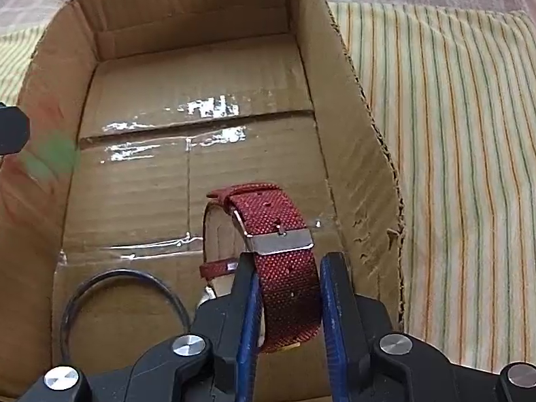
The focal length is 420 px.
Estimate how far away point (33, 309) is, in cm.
16.6
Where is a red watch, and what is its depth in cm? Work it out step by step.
Location: (255, 219)
Edges: (245, 183), (271, 351)
Apparent size = sqrt((271 - 245)**2 + (351 - 183)**2) = 170 px
Physical size ~ 5.0 cm
Depth = focal length * physical size / apparent size = 420 * 5.0 / 170 = 12.4 cm
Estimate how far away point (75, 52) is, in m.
0.256
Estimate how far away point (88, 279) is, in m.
0.189
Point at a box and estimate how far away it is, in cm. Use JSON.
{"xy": [190, 80], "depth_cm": 27.0}
